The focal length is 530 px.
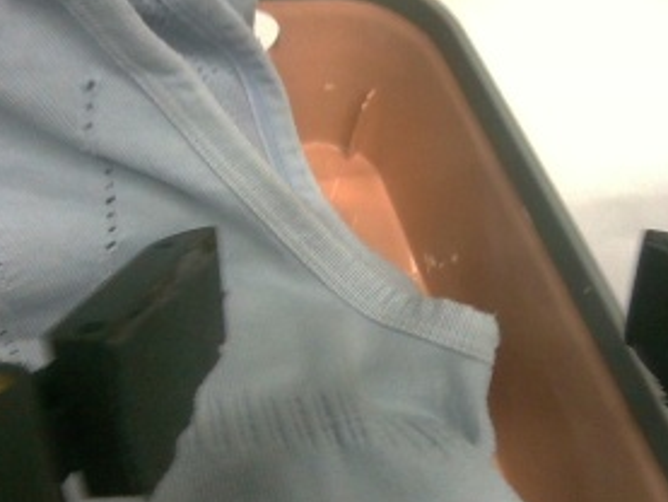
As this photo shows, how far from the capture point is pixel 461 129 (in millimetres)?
179

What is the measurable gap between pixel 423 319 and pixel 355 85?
0.365 ft

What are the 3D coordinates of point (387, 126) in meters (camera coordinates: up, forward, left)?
(0.054, 0.226, -0.023)

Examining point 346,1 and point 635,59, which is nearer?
point 346,1

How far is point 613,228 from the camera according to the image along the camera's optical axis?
0.844 ft

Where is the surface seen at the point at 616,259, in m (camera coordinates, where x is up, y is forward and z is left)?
(-0.004, 0.248, -0.140)

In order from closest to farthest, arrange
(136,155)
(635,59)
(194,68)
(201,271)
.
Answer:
1. (201,271)
2. (136,155)
3. (194,68)
4. (635,59)

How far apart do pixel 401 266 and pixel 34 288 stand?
0.449 ft

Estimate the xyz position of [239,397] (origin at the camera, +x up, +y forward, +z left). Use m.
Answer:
(-0.037, 0.136, 0.023)

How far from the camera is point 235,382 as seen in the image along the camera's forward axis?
139mm

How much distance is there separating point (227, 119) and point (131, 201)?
0.037 meters

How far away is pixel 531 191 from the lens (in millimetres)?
152

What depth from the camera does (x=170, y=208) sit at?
0.158 m

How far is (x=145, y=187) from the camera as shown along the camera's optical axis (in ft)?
0.507

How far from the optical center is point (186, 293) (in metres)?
0.083

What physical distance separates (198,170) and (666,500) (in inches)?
5.90

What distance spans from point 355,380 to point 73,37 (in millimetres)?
112

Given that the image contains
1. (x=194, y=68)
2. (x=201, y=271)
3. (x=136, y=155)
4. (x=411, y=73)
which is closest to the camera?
(x=201, y=271)

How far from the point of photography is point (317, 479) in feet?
0.412

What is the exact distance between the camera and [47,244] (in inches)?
5.71

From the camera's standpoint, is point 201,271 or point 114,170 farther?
point 114,170

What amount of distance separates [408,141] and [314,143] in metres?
0.052

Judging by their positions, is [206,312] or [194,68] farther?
[194,68]
